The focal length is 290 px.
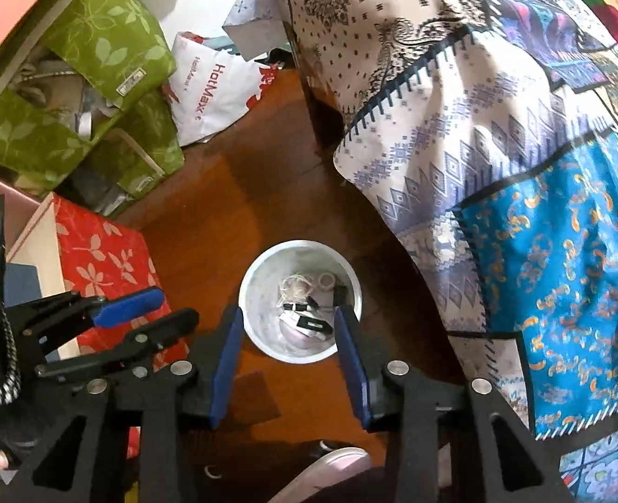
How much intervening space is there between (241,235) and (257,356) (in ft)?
0.925

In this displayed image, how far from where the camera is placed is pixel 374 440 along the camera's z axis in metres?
0.512

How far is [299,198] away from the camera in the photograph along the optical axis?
0.664 m

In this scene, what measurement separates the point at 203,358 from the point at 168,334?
0.265 feet

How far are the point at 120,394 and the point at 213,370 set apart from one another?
0.030 m

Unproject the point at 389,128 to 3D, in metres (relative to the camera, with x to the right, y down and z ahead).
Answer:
(0.065, -0.096, 0.208)

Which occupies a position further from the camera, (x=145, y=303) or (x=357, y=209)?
(x=357, y=209)

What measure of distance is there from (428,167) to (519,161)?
7.7cm

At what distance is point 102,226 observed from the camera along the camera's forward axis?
0.523m

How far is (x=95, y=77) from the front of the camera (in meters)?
0.307

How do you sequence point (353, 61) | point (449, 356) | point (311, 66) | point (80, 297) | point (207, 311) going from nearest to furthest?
1. point (80, 297)
2. point (353, 61)
3. point (311, 66)
4. point (449, 356)
5. point (207, 311)

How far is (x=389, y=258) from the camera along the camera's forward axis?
60.3 centimetres

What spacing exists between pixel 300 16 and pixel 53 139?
0.481 meters

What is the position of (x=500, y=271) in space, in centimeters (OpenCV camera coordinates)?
(15.1, 1.7, 18.8)

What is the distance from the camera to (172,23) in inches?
23.72

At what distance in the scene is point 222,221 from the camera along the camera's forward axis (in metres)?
0.681

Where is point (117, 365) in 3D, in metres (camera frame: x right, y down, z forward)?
(-0.090, 0.056, 0.106)

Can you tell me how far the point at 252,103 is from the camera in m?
0.734

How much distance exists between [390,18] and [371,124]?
9.0 cm

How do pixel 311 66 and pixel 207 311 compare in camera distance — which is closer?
pixel 311 66

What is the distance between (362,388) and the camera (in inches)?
2.90

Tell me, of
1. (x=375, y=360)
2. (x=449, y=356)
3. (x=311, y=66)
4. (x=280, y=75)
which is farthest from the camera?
(x=280, y=75)

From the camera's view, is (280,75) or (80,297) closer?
(80,297)
